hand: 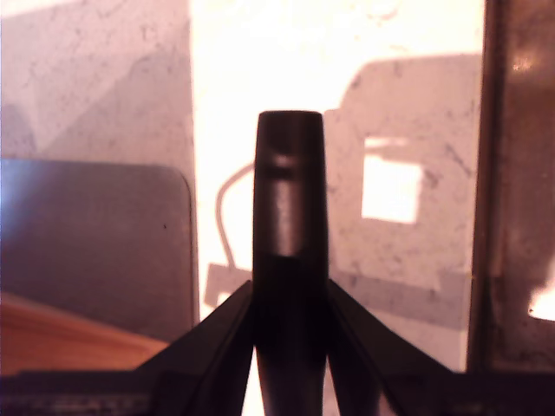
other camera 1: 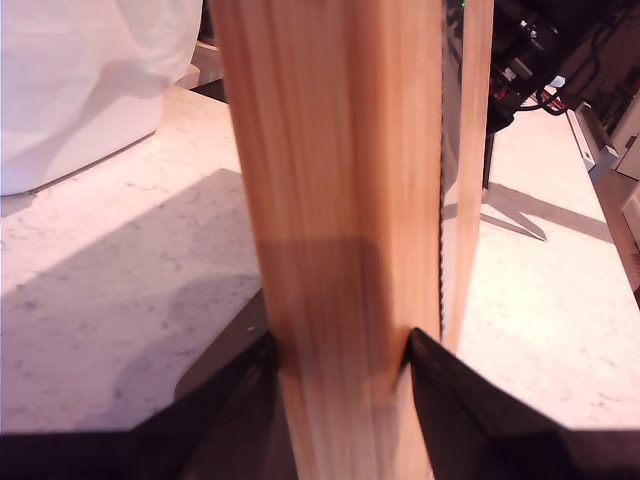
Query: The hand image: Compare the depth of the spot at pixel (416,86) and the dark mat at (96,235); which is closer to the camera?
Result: the spot at pixel (416,86)
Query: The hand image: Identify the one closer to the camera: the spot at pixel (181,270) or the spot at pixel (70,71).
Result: the spot at pixel (181,270)
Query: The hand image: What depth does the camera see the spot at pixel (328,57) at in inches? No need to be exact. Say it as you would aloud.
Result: six inches
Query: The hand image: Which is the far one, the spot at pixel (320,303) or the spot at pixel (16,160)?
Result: the spot at pixel (16,160)
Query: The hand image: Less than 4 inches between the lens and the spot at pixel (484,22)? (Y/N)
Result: N
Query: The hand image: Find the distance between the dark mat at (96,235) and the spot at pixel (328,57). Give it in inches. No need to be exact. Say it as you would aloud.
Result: six inches
